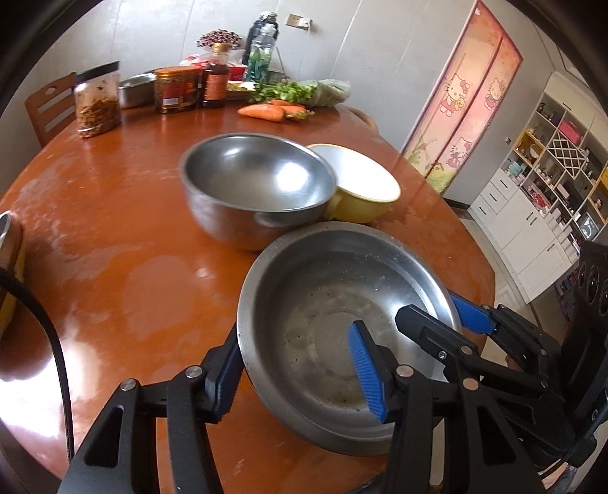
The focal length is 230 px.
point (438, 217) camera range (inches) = 13
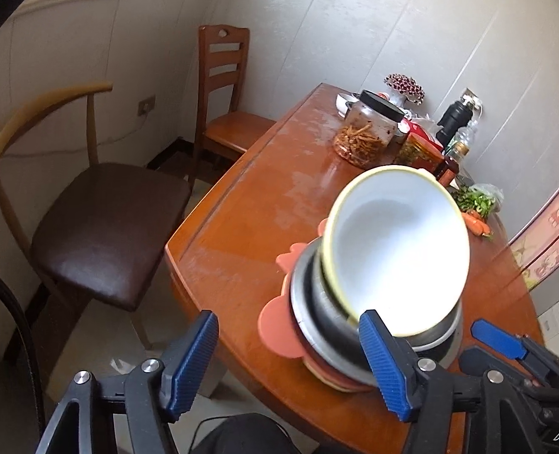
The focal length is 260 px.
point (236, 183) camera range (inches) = 12
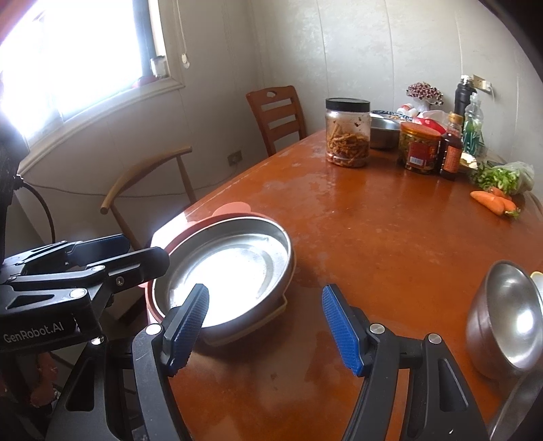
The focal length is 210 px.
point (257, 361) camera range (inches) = 6
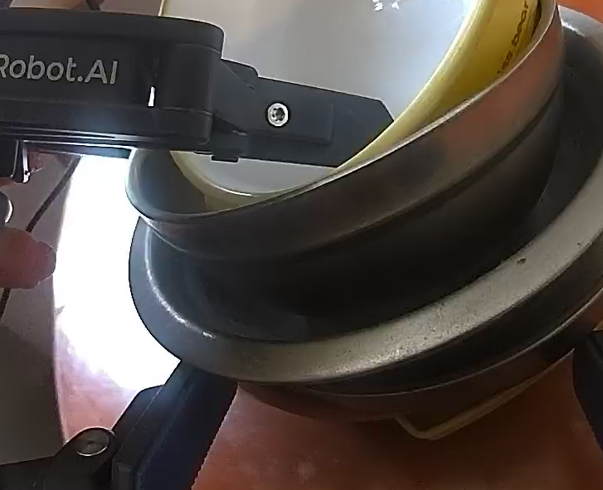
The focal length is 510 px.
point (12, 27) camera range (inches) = 3
